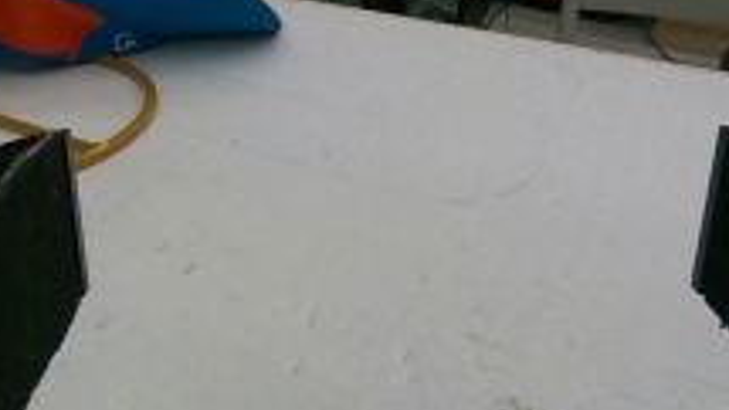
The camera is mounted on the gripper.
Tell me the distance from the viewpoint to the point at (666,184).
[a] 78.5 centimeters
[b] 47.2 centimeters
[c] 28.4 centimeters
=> [c] 28.4 centimeters
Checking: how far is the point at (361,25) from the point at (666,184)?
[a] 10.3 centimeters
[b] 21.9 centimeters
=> [b] 21.9 centimeters
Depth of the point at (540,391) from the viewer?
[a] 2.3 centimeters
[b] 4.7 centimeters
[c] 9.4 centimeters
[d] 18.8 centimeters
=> [d] 18.8 centimeters
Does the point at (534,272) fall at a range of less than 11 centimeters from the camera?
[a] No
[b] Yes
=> [a] No
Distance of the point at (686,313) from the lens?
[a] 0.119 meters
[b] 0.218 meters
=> [b] 0.218 meters
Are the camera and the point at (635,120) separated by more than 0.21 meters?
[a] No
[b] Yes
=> [b] Yes
